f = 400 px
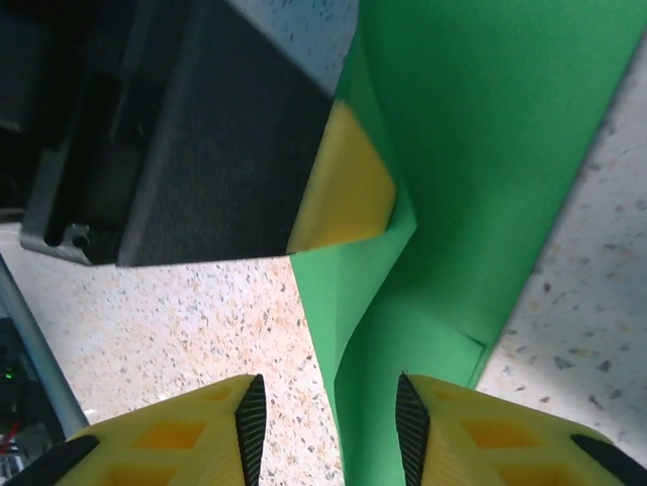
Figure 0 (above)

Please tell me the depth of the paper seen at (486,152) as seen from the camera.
Roughly 4.9 inches from the viewpoint.

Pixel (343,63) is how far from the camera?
Roughly 6.3 inches.

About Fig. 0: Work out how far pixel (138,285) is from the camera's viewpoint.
Roughly 10.3 inches.

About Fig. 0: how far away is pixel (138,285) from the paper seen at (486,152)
Estimated: 9.0 inches.

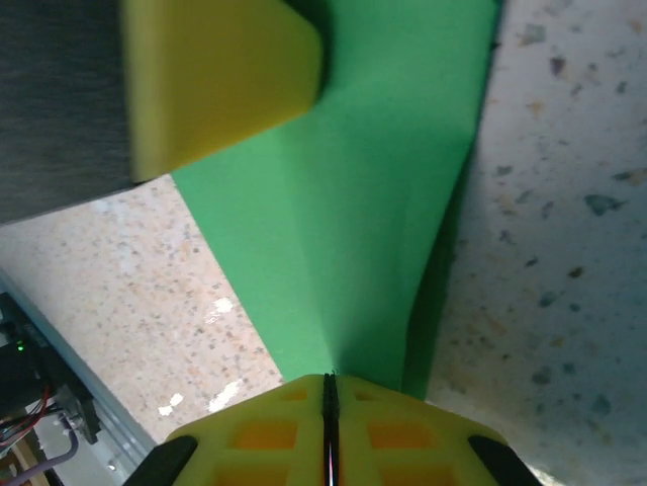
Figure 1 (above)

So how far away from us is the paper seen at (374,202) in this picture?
Around 3.2 inches.

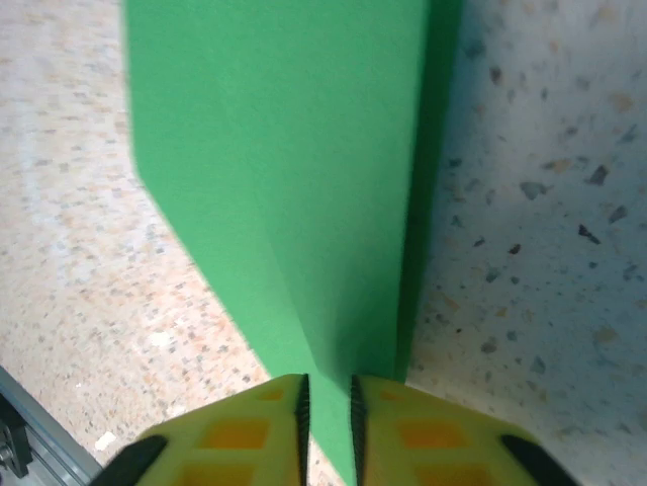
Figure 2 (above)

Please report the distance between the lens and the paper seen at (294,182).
I'd say 3.8 inches.

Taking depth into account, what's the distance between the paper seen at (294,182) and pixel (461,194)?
Roughly 1.6 inches in a straight line.

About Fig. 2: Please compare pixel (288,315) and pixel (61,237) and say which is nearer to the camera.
The closer one is pixel (288,315).

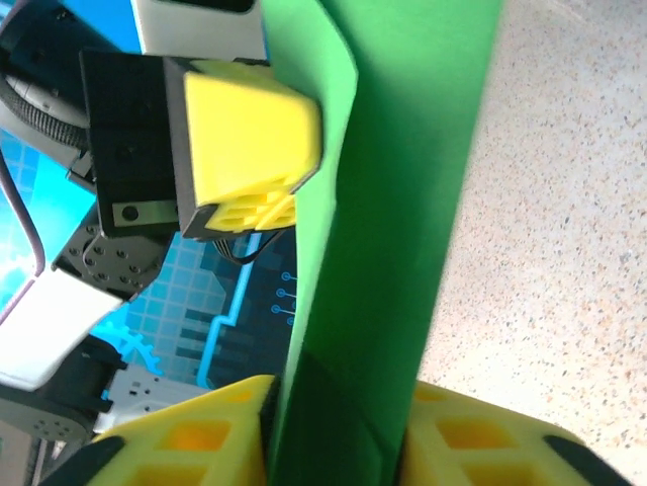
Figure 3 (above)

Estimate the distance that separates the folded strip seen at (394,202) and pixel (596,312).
About 11.6 inches.

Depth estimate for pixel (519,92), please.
Close to 17.3 inches.

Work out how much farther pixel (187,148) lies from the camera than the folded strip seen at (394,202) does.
Around 1.6 inches deeper.

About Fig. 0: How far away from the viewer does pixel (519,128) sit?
Approximately 4.6 inches.

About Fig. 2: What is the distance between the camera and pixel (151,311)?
Somewhere near 6.1 inches.

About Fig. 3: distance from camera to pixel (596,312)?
Somewhere near 11.2 inches.

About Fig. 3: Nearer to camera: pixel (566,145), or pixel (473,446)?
I'd say pixel (473,446).

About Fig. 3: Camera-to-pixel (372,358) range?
Roughly 2.6 inches.

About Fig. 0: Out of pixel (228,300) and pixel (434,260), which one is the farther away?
Pixel (228,300) is further away.

